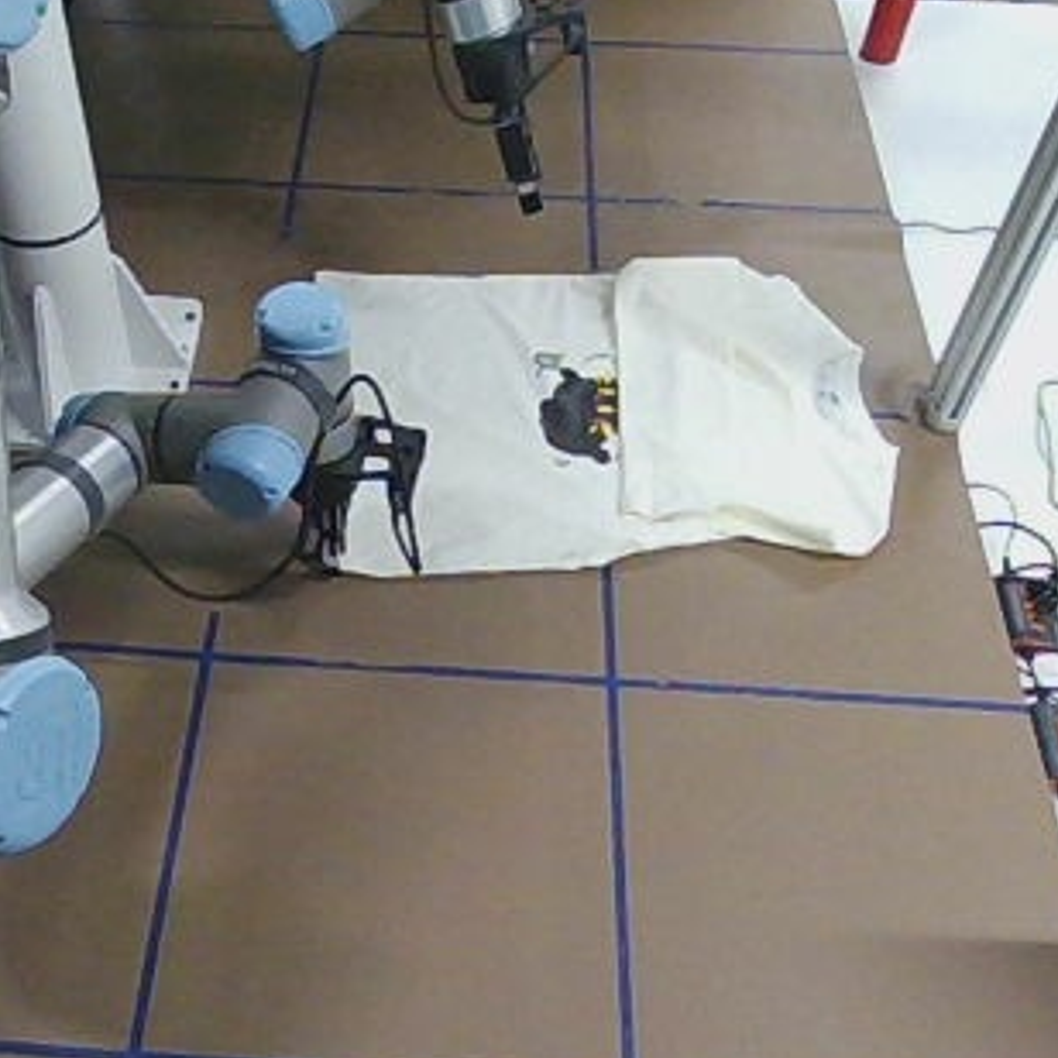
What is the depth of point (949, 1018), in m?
1.04
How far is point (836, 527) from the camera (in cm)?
133.2
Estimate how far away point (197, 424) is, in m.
1.00
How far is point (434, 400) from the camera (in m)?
1.46
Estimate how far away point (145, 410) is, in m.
1.03
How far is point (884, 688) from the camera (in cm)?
123.1
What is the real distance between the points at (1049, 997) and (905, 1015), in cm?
12.6
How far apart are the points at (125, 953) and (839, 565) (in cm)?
81.8
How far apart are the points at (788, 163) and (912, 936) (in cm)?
116.1
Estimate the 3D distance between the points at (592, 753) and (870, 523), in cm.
43.4
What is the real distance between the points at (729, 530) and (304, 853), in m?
0.58
